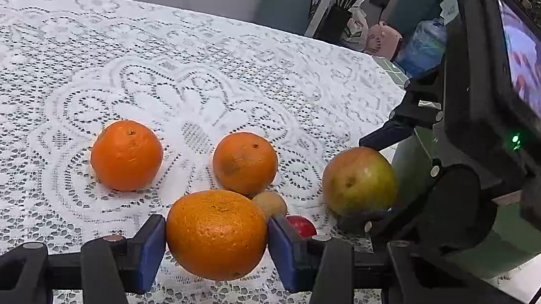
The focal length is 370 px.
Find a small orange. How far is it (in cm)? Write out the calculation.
Position in the image: (127, 152)
Endpoints: (110, 188), (142, 125)
Apparent size = sqrt((142 - 110)**2 + (188 - 125)**2) = 71 px
Physical size ~ 4.5 cm
Distance from the camera = focal length * physical size / apparent size = 370 * 4.5 / 71 = 23.5 cm
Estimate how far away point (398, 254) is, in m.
0.089
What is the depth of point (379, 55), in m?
2.118
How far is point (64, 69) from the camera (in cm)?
31.6
